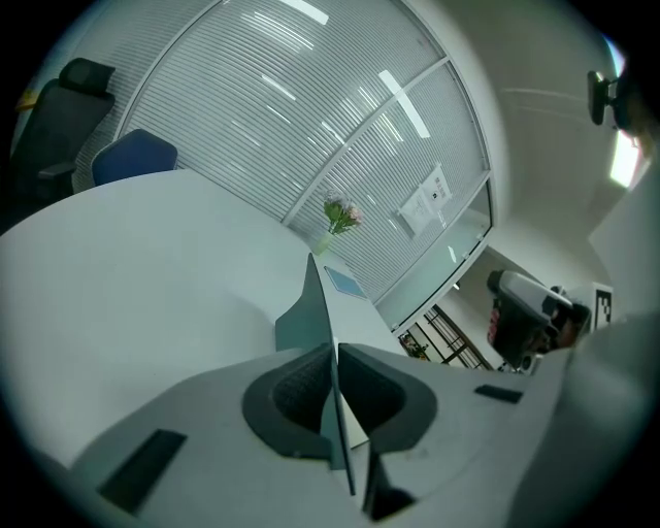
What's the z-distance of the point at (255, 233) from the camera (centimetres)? Roughly 48.2cm from the viewpoint.
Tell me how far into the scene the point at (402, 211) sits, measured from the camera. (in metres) The point at (402, 211) sits about 0.959m away.
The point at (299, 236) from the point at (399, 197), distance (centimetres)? Roughly 67.7cm in a straight line.
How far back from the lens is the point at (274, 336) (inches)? Approximately 9.2in.
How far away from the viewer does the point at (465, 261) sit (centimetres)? Roughly 162.0cm from the viewpoint.
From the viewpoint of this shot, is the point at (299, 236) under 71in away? Yes
